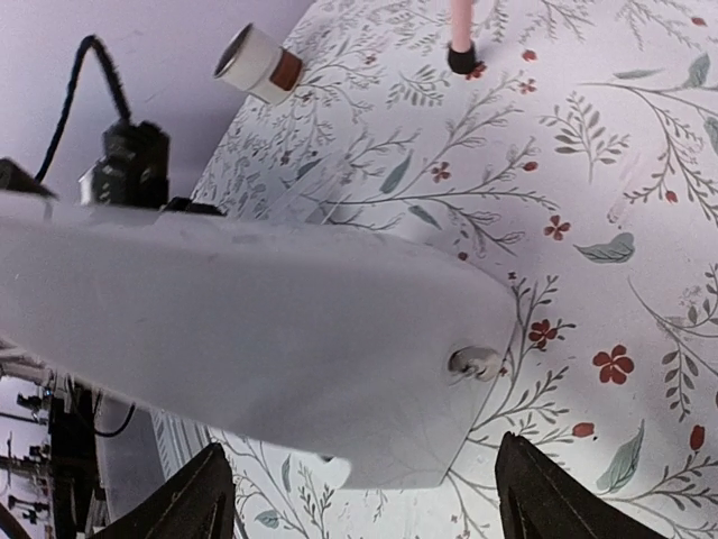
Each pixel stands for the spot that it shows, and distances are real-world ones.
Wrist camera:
Please estimate how far pixel (145, 355) lies from pixel (524, 164). -> 7.4in
please estimate depth for pixel (614, 276) -> 5.5in
In three-dimensional space, how far apart are pixel (309, 496) and pixel (614, 276)? -> 8.6in
What is the Euclidean distance between pixel (392, 467) and pixel (229, 74)? -> 15.9in
Can you tell how far pixel (392, 467) is from the camera? -> 5.3in
Need depth of pixel (524, 164) from the camera. -> 7.2in
checking depth order, pixel (309, 496) or pixel (307, 202) nearer the camera? -> Pixel (309, 496)
